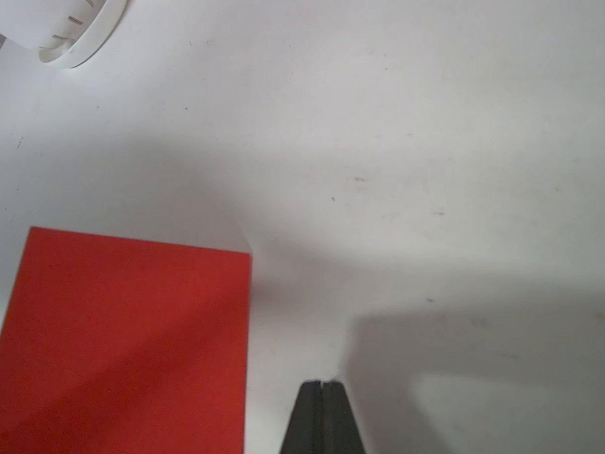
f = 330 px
Query: Tell me how far into the scene pixel 502,255 sits, measured from the camera.
Result: around 9.9 cm
Query: Is pixel 531,446 at a shallower depth than pixel 480,185?
Result: yes
Query: What distance separates pixel 510,320 from the camera?
Result: around 9.5 cm
Query: Depth comparison between pixel 232,194 and pixel 538,96: which is farther?
Result: pixel 232,194
Query: Any idea how far pixel 232,194 is from pixel 480,185?
Result: around 10.8 cm
Query: How far do you reckon pixel 538,96 is from pixel 510,320?
Result: around 6.9 cm
